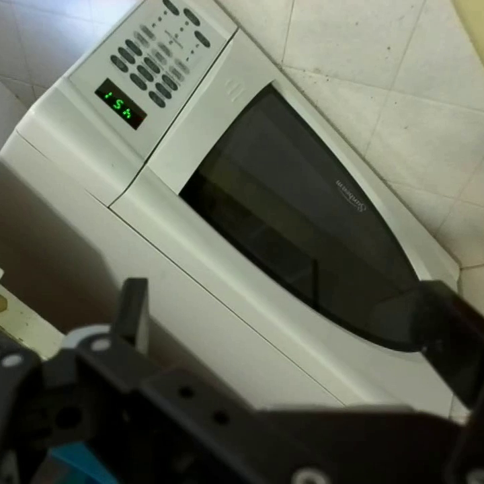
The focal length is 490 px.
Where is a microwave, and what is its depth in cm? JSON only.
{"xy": [177, 177], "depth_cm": 34.9}
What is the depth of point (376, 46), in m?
0.456
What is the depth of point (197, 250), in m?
0.350
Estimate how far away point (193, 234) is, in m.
0.349
